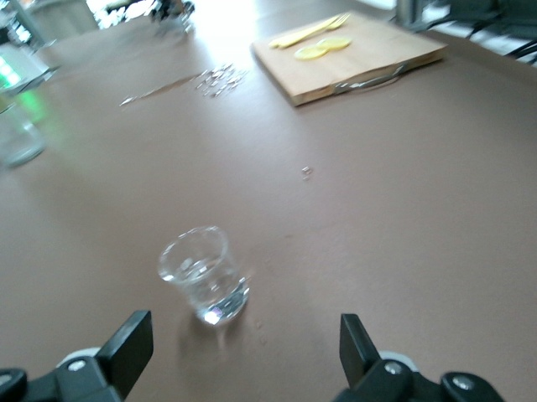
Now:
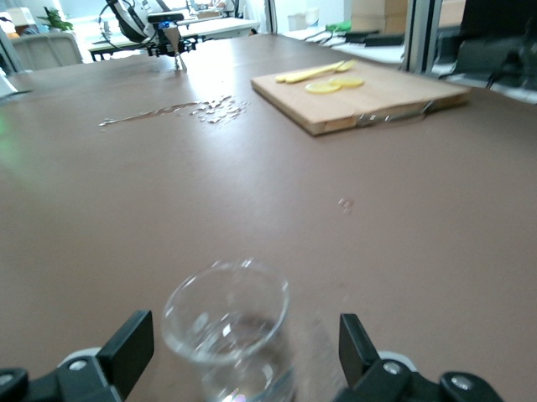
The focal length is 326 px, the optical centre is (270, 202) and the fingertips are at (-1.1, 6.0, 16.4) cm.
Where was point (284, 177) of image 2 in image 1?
[265, 149]
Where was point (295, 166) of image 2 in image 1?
[276, 138]
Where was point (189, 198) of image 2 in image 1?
[191, 173]
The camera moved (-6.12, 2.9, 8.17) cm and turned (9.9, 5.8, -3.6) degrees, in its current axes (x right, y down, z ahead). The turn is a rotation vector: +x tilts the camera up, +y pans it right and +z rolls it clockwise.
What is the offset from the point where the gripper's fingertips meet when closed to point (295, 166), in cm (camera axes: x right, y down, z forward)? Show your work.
Same point in image 1: (276, 138)
Lens distortion: small
With the camera's turn undone = (276, 138) rotated by (-9.9, -5.8, 3.6) degrees = (245, 195)
Shift in x = 245 − 295 = -50 px
Pixels from centre = 245 − 270 = -25 px
Depth = (focal length × move right − pixels from centre × move ahead) / shift = (326 × (-6.12) − (-25) × 8.17) / (-50) = (-1995.12 − (-204.25)) / (-50) = -1790.87 / (-50) = 35.8 cm
Right of the camera = (x − centre x) × depth / focal length = (295 − 270) × 35.8 / 326 = 2.7 cm
Down from the camera = (y − centre y) × depth / focal length = (166 − 202) × 35.8 / 326 = -4.0 cm
Offset = (right, down, depth) − fingertips = (2.7, -4.0, 35.8) − (-1.1, 6.0, 16.4) = (3.8, -10.0, 19.4) cm
Between the fingers? no
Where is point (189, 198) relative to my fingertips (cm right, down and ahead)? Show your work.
Same point in image 1: (191, 173)
Lens distortion: small
With the camera's turn undone = (191, 173) rotated by (-9.9, -5.8, 3.6) degrees = (155, 223)
Shift in x = 155 − 189 = -34 px
Pixels from centre = 155 − 270 = -115 px
Depth = (focal length × move right − pixels from centre × move ahead) / shift = (326 × (-6.12) − (-115) × 8.17) / (-34) = (-1995.12 − (-939.55)) / (-34) = -1055.57 / (-34) = 31.0 cm
Right of the camera = (x − centre x) × depth / focal length = (189 − 270) × 31.0 / 326 = -7.7 cm
Down from the camera = (y − centre y) × depth / focal length = (198 − 202) × 31.0 / 326 = -0.4 cm
Offset = (right, down, depth) − fingertips = (-7.7, -0.4, 31.0) − (-1.1, 6.0, 16.4) = (-6.6, -6.4, 14.6) cm
Between the fingers? no
